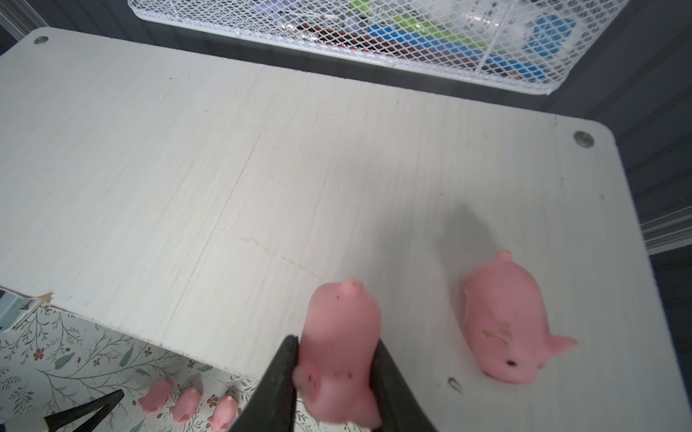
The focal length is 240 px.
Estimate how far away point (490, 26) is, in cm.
18.6
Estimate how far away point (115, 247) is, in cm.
14.0
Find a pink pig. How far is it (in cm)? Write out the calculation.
Pixel: (513, 344)
Edges: (470, 347), (542, 299)
Span in pixels = √((542 − 470)² + (347 − 299)²) = 87 px
Physical span ≈ 3.5 cm
Distance = focal length × physical span / span in pixels = 240 × 3.5 / 87 = 9.7 cm
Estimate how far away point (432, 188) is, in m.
0.15
